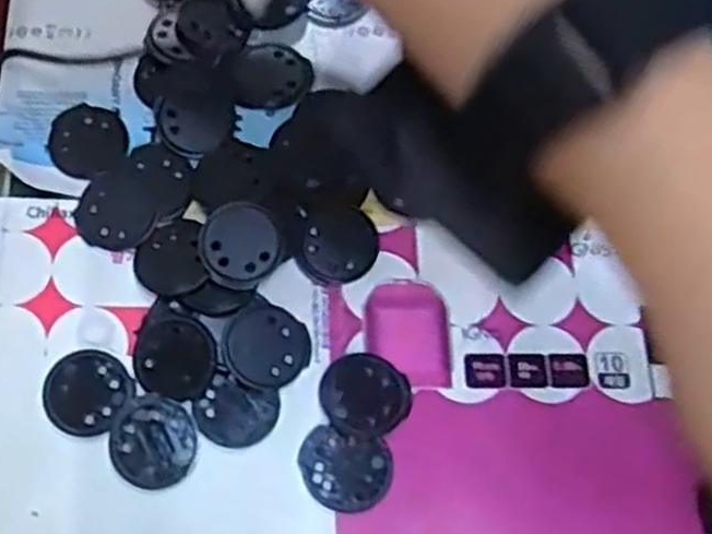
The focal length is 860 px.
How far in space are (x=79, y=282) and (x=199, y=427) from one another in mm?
69

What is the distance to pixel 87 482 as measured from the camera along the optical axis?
0.896 feet

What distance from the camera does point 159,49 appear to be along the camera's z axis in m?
0.334

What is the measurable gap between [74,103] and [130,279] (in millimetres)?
76

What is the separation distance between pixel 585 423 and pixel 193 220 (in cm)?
15.5

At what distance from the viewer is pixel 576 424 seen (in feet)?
0.997

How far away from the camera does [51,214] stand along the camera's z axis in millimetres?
306

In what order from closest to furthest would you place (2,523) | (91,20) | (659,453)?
(2,523) → (659,453) → (91,20)

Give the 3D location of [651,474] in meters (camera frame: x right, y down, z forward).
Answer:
(0.099, 0.070, 0.301)

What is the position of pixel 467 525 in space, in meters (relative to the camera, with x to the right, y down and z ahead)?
(0.036, 0.085, 0.285)

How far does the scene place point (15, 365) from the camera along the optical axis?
0.931ft

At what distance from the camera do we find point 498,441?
29.7 centimetres

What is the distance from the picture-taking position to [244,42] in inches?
13.41

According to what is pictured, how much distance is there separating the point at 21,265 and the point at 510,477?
18.5cm

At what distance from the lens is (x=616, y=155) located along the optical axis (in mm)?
181

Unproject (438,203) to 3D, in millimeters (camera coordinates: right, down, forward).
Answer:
(30, -23, 325)

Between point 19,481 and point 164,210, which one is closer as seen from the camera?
point 19,481

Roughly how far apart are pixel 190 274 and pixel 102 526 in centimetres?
9.1

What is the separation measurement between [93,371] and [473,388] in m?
0.131

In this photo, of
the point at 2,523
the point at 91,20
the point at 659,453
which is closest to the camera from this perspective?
the point at 2,523

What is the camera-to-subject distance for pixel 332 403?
0.964 feet

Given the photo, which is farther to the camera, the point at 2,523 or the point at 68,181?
the point at 68,181

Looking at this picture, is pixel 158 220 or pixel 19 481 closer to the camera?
pixel 19 481
